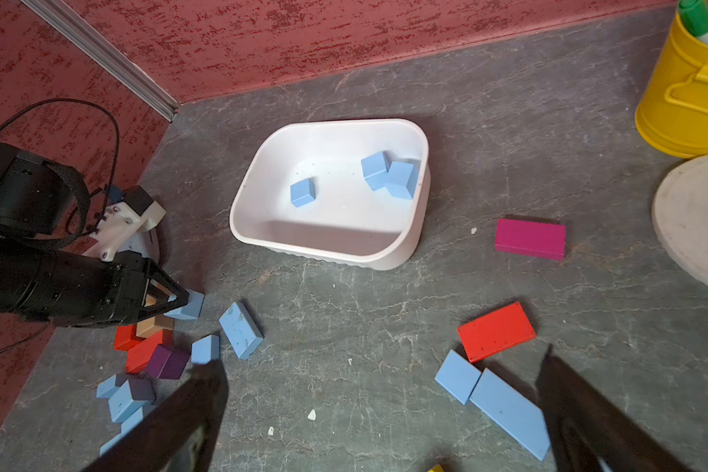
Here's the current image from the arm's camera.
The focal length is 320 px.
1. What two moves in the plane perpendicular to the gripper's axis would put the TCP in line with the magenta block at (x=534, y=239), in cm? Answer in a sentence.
The alignment correction needed for the magenta block at (x=534, y=239) in the gripper's own frame is 14.7 cm to the right and 8.0 cm down.
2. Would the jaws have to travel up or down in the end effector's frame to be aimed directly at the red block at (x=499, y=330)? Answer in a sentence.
In the gripper frame, pointing straight at the red block at (x=499, y=330) requires the gripper to move down.
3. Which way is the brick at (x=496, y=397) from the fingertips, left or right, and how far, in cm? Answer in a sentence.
To line the gripper up with the brick at (x=496, y=397), it needs to move 9.5 cm to the right.
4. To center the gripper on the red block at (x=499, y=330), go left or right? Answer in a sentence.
In this image, the red block at (x=499, y=330) sits on the gripper's right.
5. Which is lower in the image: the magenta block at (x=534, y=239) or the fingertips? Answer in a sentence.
In the image, the fingertips appear lower than the magenta block at (x=534, y=239).
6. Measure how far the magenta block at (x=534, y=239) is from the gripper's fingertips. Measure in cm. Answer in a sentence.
Measured at the fingertips, my distance to the magenta block at (x=534, y=239) is 25.8 cm.
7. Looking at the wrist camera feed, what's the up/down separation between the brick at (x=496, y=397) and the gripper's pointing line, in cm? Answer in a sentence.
Measured in the wrist cam image, the brick at (x=496, y=397)'s vertical distance from the end effector's aim line is 16.2 cm down.
